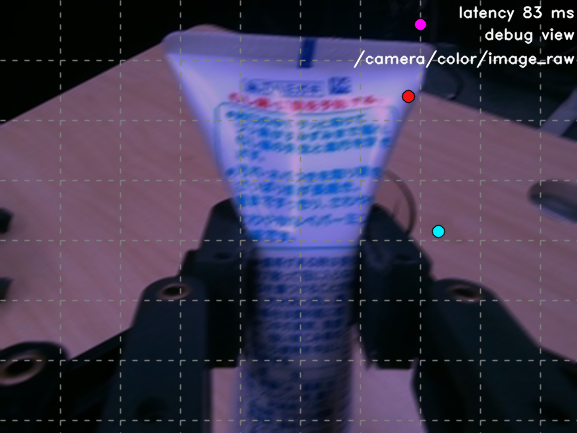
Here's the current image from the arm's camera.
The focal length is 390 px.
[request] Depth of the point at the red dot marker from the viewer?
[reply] about 8.8 centimetres
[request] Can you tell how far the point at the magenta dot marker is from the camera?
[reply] about 174.0 centimetres
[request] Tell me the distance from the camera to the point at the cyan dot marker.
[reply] about 32.0 centimetres
